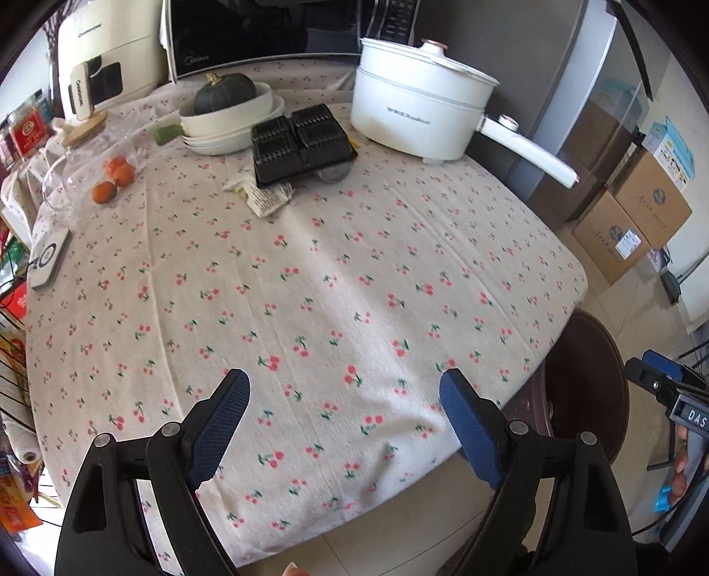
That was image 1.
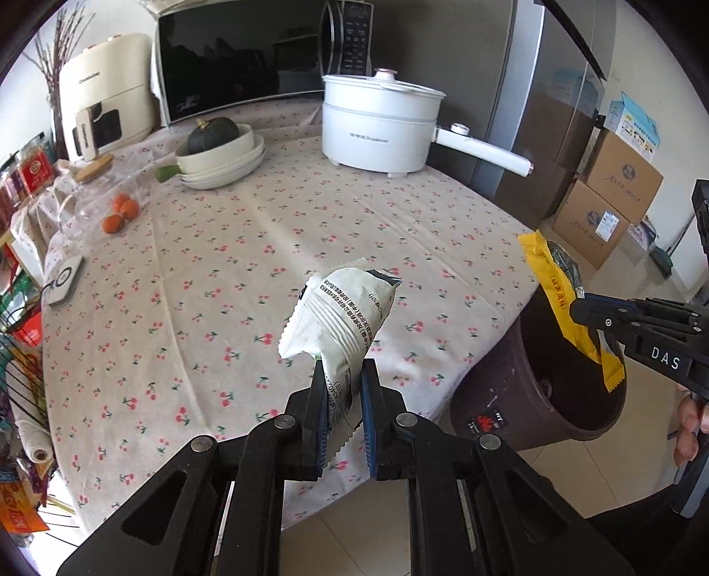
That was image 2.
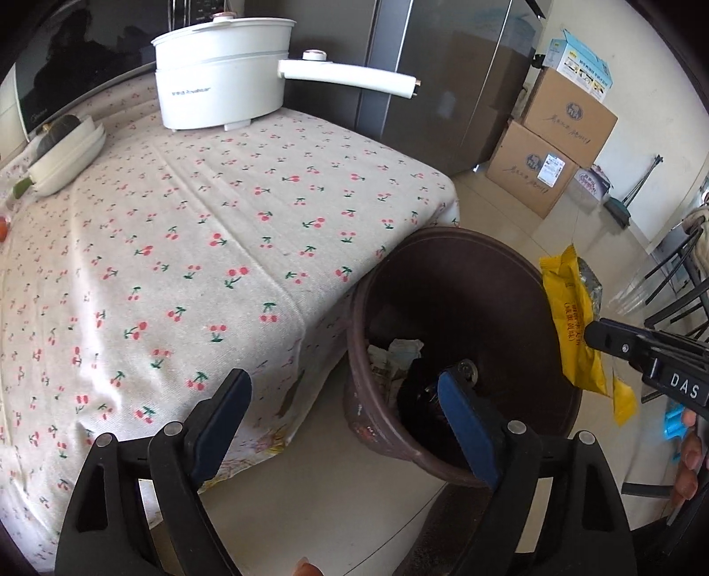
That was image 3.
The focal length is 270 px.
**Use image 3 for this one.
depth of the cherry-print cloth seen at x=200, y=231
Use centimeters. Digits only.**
19.2

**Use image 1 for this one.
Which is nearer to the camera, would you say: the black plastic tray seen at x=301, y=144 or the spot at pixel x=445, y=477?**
black plastic tray seen at x=301, y=144

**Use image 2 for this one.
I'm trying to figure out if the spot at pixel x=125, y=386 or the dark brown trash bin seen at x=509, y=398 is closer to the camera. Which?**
spot at pixel x=125, y=386

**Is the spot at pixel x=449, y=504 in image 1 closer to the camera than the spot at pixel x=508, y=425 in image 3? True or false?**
False.

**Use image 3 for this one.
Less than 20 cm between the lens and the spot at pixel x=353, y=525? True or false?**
False.

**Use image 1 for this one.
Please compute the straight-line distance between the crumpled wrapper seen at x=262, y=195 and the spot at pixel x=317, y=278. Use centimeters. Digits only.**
12.0

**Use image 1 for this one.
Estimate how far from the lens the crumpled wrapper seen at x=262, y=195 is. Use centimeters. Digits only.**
27.6

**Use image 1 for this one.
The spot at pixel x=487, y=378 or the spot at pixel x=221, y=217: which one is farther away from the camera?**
spot at pixel x=221, y=217

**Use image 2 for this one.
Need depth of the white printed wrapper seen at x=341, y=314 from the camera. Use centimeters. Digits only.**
10.4

